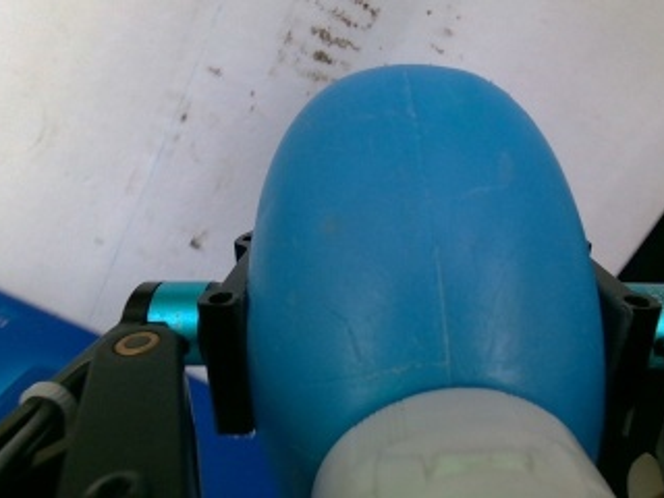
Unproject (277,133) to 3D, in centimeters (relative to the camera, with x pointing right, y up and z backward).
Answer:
(-3.2, 6.8, -26.9)

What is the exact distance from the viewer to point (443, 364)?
0.07 m

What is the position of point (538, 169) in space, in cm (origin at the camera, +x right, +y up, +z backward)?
(3.8, 1.5, -7.9)

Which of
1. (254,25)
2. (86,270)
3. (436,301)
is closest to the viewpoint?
(436,301)

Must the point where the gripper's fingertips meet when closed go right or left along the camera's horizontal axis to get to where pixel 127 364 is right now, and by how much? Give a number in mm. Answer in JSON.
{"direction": "left", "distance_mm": 49}

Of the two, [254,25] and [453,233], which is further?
[254,25]

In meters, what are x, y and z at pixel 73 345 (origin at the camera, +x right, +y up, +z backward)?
(-0.156, -0.059, -0.285)

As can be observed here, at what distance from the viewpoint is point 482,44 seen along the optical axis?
253 millimetres

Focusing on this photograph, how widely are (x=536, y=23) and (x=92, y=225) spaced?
28.9 centimetres

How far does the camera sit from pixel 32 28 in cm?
25.3

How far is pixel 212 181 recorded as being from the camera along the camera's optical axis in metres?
0.28

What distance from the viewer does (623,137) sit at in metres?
0.27

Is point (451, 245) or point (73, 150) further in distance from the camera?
point (73, 150)

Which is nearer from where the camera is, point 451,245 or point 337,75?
point 451,245

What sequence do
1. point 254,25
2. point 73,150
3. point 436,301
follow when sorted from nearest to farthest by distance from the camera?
point 436,301 → point 254,25 → point 73,150

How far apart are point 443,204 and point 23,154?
0.28 m

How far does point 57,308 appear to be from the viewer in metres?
0.30

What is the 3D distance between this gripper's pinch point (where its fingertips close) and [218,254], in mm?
199

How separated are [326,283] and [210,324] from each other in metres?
0.02

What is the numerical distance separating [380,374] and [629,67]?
28.6 cm

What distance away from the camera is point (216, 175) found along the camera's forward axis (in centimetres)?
27.6

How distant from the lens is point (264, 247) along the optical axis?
0.08 metres

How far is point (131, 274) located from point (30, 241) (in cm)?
6.2

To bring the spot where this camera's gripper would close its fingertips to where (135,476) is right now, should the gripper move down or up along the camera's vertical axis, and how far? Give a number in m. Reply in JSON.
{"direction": "down", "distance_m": 0.018}

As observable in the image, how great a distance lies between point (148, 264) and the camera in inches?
11.51

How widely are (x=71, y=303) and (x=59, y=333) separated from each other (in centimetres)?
2.0

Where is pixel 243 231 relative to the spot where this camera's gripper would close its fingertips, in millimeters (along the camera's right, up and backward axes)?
(-73, 18, -174)
